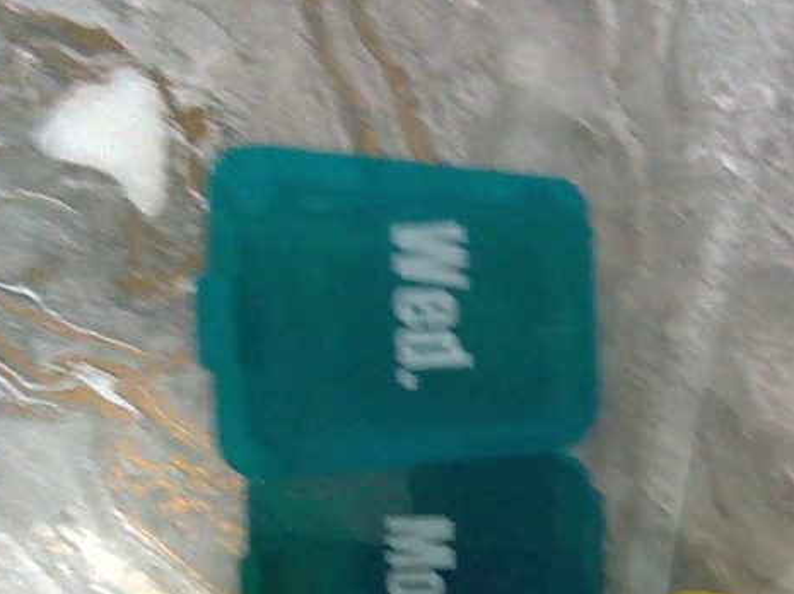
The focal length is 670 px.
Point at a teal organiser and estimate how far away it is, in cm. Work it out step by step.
Location: (395, 309)
Edges: (198, 315), (592, 301)
Span in the image = √((592 - 198)² + (315 - 301)²) = 394 px
Actual span ≈ 4.1 cm
Depth = focal length · actual span / span in the image = 670 · 4.1 / 394 = 7.0 cm
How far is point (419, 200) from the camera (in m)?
0.069
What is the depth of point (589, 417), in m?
0.068
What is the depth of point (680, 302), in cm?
9.4
